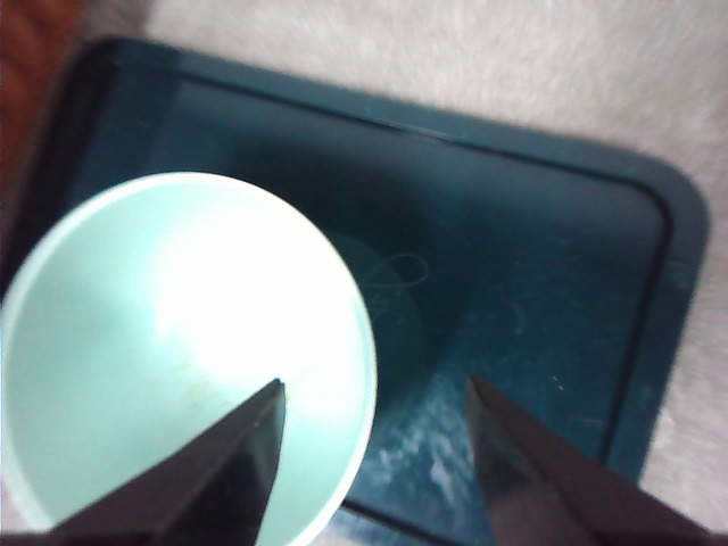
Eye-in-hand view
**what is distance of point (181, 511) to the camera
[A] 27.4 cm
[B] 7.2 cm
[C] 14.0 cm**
B

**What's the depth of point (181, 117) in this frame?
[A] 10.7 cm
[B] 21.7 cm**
B

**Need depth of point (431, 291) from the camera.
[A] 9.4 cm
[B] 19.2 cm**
B

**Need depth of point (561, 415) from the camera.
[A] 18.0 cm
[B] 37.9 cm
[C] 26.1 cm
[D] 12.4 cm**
A

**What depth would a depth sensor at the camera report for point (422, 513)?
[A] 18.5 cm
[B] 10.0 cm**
A

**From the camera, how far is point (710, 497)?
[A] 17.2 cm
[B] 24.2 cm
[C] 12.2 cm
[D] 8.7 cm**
A

